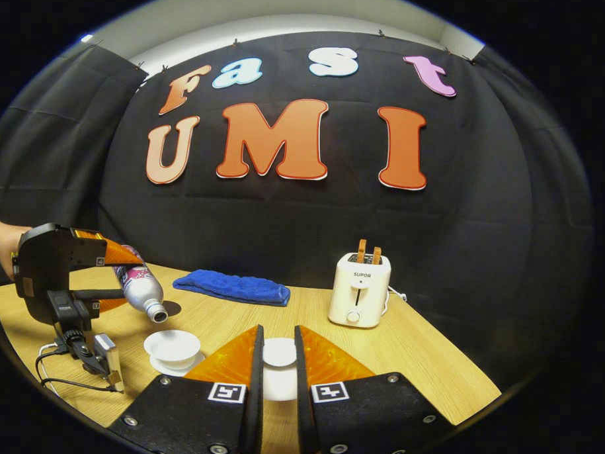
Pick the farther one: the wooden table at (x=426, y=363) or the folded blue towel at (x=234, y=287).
The folded blue towel.
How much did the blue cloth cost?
The photo can't show what the cloth cost.
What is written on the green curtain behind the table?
The curtain is black; it reads "Fast UMI".
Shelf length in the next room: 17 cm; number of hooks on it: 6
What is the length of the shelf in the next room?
17 cm
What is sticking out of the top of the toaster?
Two brown slices that look like bread are sticking out of the toaster.
